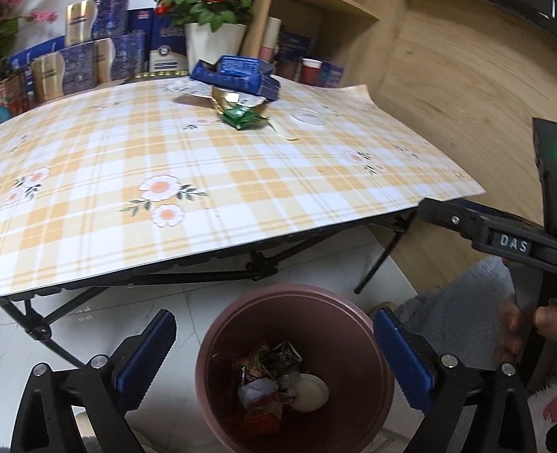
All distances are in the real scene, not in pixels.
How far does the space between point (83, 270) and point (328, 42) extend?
112.5 cm

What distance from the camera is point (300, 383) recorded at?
1.279 feet

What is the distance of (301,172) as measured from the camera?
0.267 m

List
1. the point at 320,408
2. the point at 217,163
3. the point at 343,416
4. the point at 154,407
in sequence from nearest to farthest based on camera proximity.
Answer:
the point at 217,163, the point at 343,416, the point at 320,408, the point at 154,407

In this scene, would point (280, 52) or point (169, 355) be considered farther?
point (280, 52)

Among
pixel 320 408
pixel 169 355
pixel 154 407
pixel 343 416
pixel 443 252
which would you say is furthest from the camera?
pixel 443 252

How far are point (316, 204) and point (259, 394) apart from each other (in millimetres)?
341

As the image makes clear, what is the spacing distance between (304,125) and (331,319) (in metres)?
0.314

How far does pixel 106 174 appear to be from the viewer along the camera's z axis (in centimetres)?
19.9

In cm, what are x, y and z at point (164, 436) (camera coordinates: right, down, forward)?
(-25.7, 47.2, 35.7)

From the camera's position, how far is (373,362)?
302 mm

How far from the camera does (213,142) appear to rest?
27.8cm

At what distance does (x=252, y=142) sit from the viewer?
29.7 cm

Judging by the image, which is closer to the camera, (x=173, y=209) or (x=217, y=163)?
(x=173, y=209)

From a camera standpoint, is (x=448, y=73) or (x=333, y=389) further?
(x=448, y=73)

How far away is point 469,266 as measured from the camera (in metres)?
0.625

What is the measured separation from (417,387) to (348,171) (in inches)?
10.83

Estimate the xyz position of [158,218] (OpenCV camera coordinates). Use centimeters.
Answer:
(-9.3, -0.7, 17.5)

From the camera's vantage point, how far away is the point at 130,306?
568mm

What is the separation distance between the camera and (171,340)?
0.094 metres

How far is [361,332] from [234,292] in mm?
443

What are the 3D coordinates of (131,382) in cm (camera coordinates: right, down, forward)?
(-4.8, 5.0, 5.7)

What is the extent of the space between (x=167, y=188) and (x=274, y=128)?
0.673 ft
